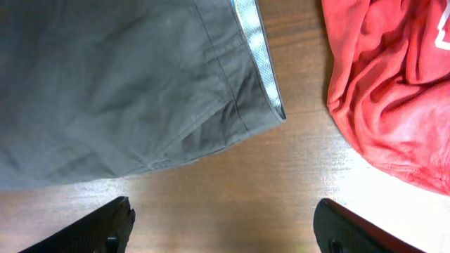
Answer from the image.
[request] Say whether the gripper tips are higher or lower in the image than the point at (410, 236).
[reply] higher
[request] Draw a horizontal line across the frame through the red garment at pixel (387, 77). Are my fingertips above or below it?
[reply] below
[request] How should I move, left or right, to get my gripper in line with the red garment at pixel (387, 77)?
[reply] right
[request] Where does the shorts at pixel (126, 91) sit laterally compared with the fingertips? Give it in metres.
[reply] left: 0.115
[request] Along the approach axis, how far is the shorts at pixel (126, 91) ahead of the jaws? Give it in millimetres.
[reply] 189
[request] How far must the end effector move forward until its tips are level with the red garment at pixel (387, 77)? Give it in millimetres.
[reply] 129
